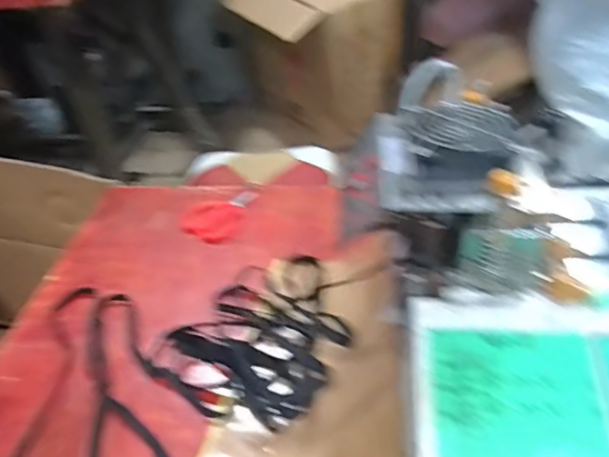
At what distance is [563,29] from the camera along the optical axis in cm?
148.9

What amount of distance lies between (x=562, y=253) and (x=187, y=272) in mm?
477

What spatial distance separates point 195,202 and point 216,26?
143.7 centimetres

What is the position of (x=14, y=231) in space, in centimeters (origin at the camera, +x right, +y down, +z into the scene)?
(-62.3, 0.6, 112.2)

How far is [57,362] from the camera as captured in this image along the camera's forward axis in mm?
616

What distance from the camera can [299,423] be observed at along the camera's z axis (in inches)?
21.18

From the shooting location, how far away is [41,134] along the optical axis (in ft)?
6.50

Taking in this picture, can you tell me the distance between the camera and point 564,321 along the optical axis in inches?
16.33

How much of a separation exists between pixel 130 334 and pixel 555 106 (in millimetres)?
1431

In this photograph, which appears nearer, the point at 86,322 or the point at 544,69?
the point at 86,322

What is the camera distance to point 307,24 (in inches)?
63.11

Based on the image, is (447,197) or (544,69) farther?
(544,69)

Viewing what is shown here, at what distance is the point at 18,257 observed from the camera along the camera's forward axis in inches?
46.74

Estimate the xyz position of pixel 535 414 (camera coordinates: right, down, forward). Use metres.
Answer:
(0.159, 0.129, 0.379)

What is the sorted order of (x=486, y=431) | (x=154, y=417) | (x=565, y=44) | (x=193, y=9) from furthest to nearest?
(x=193, y=9) > (x=565, y=44) > (x=154, y=417) > (x=486, y=431)

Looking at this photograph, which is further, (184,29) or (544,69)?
(184,29)

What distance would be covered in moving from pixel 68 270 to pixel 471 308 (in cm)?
58.3

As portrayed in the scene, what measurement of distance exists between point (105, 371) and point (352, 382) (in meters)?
0.28

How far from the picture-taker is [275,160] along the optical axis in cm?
123.8

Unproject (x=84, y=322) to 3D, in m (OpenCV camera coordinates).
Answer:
(-0.281, 0.120, 0.672)

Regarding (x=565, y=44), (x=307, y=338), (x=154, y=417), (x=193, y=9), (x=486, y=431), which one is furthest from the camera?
(x=193, y=9)

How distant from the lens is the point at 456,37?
7.663 ft

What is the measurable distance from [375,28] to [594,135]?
2.431 ft
